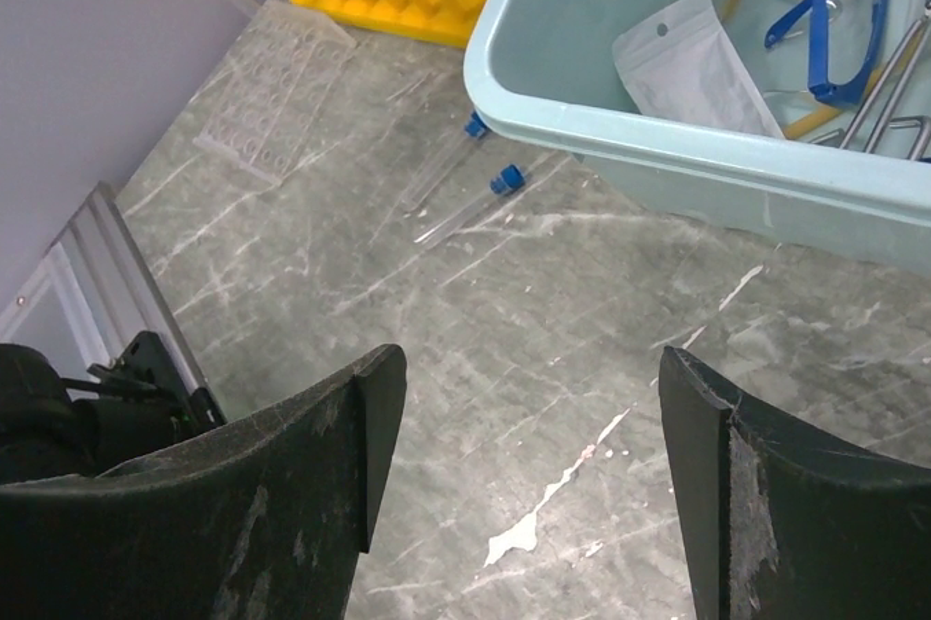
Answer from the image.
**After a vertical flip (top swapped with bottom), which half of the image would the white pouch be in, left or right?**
right

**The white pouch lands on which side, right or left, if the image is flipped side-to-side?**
left

